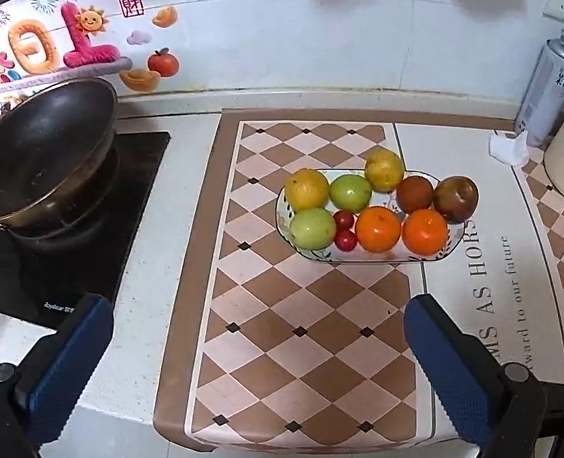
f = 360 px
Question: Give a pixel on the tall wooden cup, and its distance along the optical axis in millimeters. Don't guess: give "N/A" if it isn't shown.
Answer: N/A

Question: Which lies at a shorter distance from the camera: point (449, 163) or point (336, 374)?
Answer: point (336, 374)

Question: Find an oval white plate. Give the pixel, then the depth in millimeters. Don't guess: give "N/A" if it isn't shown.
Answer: (401, 252), 473 millimetres

